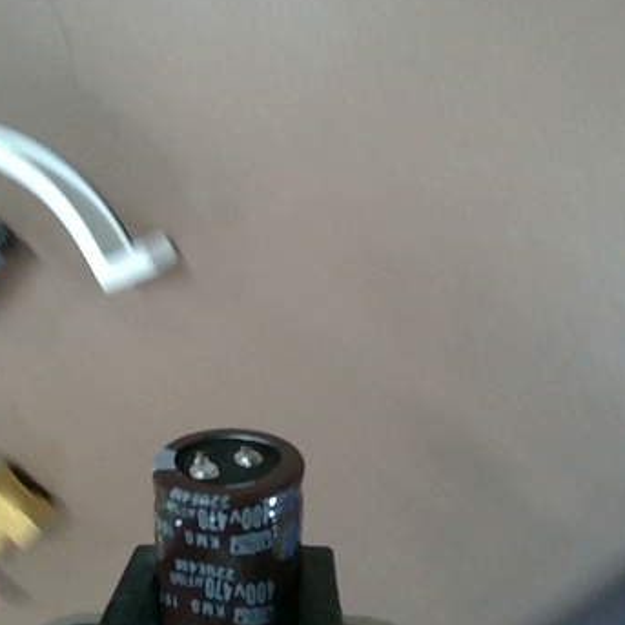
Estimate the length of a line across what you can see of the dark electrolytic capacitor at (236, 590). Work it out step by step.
True size ~ 2.8 cm
Edges: (159, 590), (299, 590)
Size in pixels = 299 - 159 = 140 px
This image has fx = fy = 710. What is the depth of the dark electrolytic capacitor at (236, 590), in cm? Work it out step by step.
Distance from the camera = focal length * true size / size in pixels = 710 * 2.8 / 140 = 14.2 cm
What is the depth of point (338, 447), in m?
0.313
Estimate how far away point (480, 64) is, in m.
0.256
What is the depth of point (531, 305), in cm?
28.0
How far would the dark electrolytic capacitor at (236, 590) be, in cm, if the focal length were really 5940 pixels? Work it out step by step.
Distance from the camera = focal length * true size / size in pixels = 5940 * 2.8 / 140 = 118.8 cm
